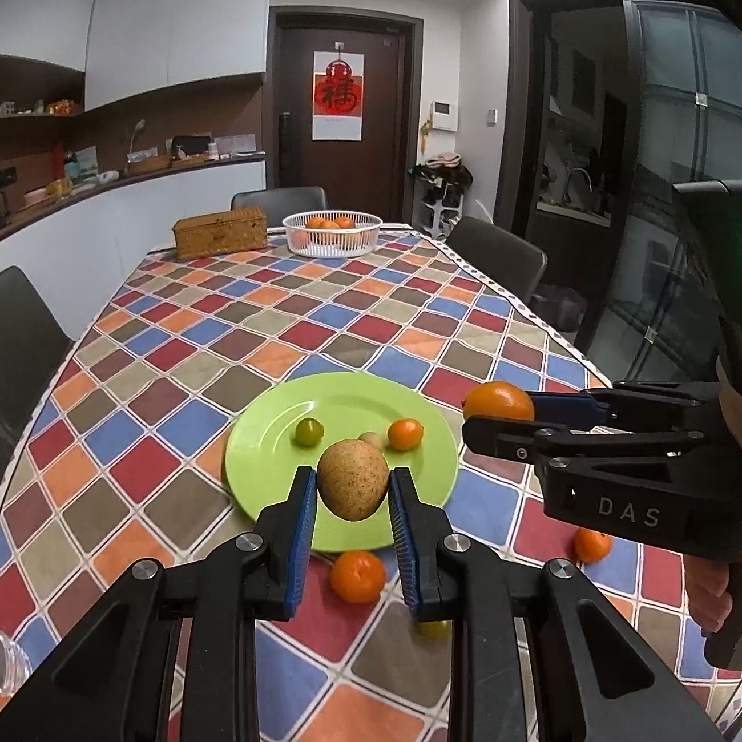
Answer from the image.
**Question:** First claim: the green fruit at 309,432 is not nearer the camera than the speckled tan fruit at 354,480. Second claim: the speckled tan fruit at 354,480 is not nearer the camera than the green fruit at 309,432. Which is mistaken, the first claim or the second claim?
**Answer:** the second claim

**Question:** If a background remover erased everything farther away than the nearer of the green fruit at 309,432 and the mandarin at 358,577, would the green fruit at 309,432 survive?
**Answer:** no

